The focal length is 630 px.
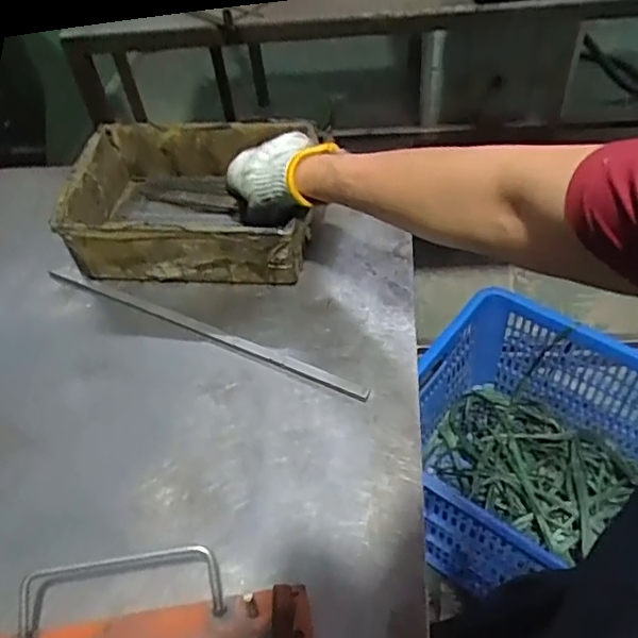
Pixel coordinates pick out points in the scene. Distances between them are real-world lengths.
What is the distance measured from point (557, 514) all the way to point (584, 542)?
0.06 m

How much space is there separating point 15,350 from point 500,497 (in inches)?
33.72

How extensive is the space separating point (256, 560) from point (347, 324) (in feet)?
0.74

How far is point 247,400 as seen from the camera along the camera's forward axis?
21.15 inches

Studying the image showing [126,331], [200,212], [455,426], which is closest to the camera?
[126,331]

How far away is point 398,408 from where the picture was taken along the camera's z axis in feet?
1.72

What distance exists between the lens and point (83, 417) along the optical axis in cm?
53.2

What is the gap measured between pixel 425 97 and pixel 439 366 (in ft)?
2.82

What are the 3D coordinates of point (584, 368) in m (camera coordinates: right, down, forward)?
(0.472, 0.088, 1.116)

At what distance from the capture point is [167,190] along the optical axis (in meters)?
0.71

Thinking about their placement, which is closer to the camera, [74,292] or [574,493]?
[74,292]

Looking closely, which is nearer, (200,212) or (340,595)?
(340,595)

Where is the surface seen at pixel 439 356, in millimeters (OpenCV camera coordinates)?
(214, 67, 1116)

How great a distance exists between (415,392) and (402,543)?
5.32 inches

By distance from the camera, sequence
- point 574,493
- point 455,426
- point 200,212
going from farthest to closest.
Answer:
point 455,426, point 574,493, point 200,212

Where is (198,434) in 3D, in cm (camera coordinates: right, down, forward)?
(-9.9, 9.5, 51.5)

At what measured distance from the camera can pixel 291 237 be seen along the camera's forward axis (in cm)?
56.0

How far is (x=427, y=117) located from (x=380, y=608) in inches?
63.55

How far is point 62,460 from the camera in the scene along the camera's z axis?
50.8 cm

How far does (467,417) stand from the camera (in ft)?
4.11

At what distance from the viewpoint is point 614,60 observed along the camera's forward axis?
1.49m

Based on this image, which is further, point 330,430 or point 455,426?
point 455,426

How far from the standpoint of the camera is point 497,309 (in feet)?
3.65
